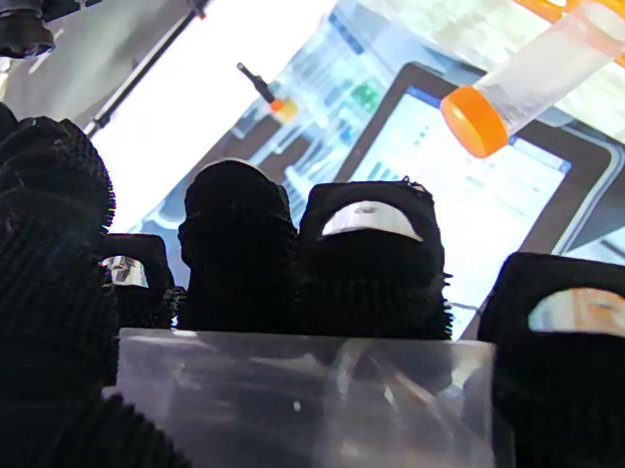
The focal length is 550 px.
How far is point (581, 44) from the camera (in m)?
0.241
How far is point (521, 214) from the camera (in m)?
0.696
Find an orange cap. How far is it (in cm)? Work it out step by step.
Pixel: (470, 117)
Opposite edges: (451, 91), (496, 150)
Apparent size = sqrt((496 - 451)**2 + (150 - 91)**2) = 74 px
Physical size ~ 3.3 cm
Distance from the camera = focal length * physical size / apparent size = 550 * 3.3 / 74 = 24.5 cm
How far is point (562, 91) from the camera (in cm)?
24.5
